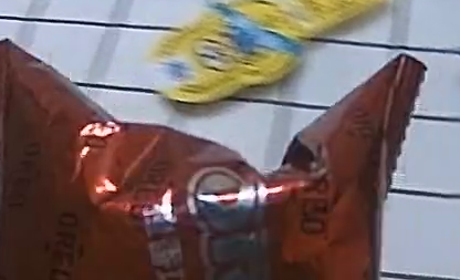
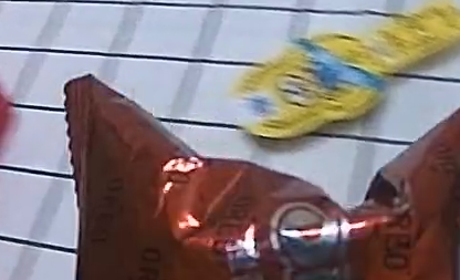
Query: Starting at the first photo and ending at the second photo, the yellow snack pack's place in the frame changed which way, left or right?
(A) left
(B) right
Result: B
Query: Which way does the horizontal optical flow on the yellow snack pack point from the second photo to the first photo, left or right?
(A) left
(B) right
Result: A
